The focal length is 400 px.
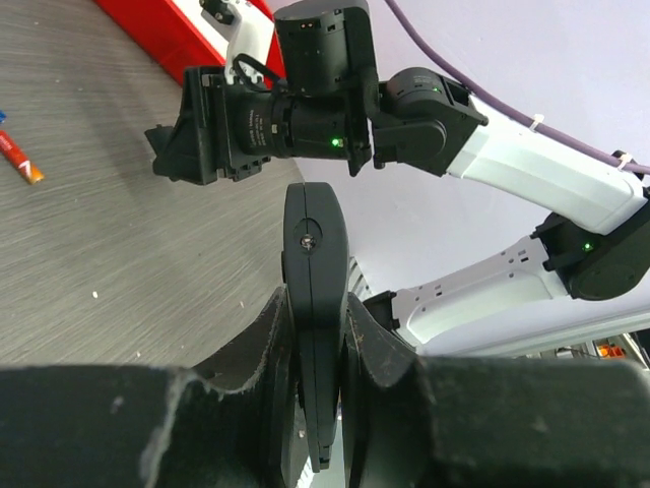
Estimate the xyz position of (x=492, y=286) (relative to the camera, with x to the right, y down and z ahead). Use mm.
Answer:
(188, 45, 450)

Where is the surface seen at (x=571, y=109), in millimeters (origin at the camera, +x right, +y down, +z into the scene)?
(419, -233, 673)

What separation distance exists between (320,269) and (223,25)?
312mm

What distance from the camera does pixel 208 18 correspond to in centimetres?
32.7

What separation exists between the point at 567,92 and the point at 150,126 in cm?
65.6

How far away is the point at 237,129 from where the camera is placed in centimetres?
34.6

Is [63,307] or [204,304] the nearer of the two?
[63,307]

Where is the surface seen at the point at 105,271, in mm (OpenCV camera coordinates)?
(-189, 22, 339)

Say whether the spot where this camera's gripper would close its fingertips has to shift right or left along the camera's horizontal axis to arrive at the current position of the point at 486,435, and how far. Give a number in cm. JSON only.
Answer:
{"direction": "right", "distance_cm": 1.6}

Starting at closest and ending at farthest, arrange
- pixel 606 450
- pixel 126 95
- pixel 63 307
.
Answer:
pixel 606 450 → pixel 63 307 → pixel 126 95

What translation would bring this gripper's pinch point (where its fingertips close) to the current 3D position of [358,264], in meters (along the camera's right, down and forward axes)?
(0.074, 0.023, 0.735)

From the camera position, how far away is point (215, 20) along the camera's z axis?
325mm

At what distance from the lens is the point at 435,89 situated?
307 millimetres

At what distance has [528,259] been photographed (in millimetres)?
435

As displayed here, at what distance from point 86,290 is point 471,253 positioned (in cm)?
69.0

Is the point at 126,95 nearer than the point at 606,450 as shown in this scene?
No

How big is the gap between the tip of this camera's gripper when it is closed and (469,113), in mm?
222

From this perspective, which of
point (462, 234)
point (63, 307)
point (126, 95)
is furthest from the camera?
point (462, 234)

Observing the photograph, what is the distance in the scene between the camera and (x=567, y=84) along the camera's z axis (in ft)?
2.174

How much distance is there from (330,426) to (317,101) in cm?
26.3

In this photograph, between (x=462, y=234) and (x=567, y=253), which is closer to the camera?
(x=567, y=253)

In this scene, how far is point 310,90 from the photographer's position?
294 millimetres

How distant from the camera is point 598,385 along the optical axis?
33mm

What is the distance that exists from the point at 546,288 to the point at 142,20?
54.3cm

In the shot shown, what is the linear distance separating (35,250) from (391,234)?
651mm

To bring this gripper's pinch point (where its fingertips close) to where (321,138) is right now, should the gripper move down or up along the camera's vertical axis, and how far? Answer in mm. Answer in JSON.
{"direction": "up", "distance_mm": 104}

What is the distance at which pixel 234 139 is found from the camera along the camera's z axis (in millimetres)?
351
